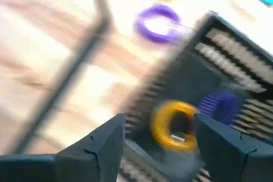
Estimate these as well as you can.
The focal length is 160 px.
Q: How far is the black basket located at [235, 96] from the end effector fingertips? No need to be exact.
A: 12 cm
